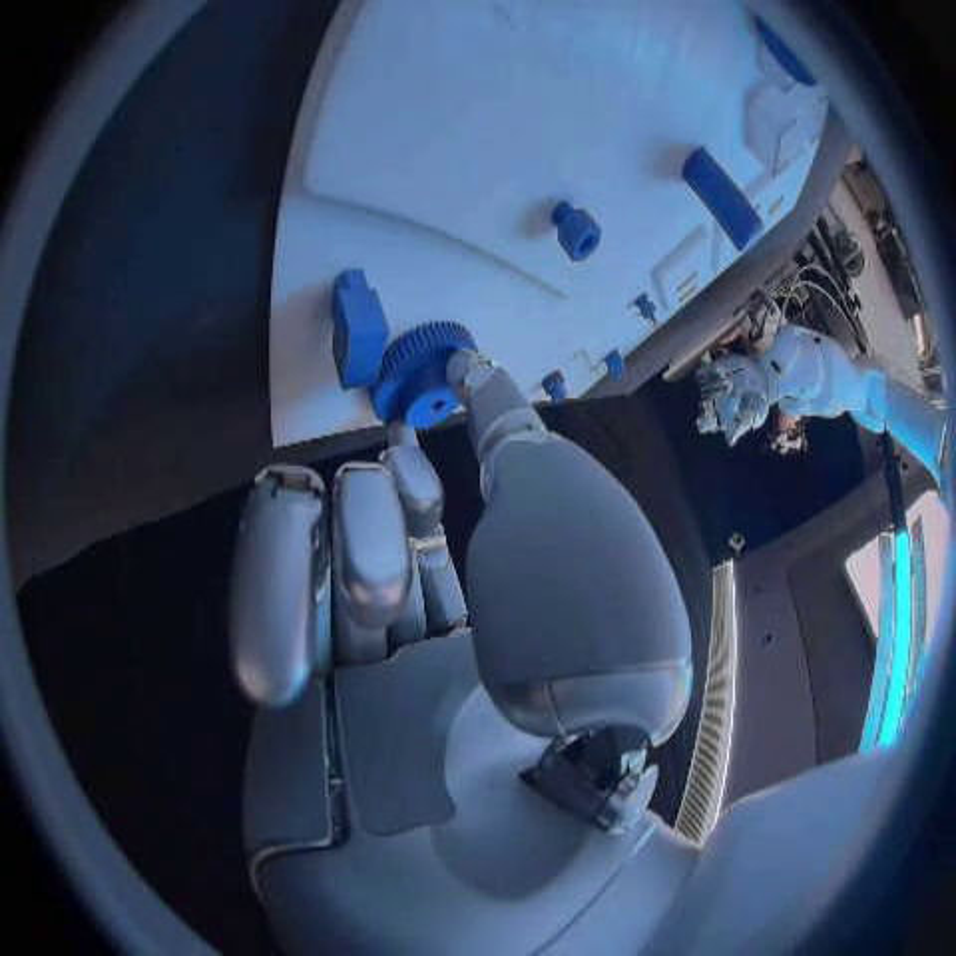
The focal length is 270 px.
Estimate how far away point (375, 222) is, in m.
0.060
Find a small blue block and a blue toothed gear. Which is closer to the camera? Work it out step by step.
Small blue block: at (357, 325), depth ~ 6.4 cm
Blue toothed gear: at (421, 371), depth ~ 12.1 cm
Comparison: 6.4 < 12.1
Answer: small blue block
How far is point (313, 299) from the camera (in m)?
0.071
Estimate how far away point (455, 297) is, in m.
0.104
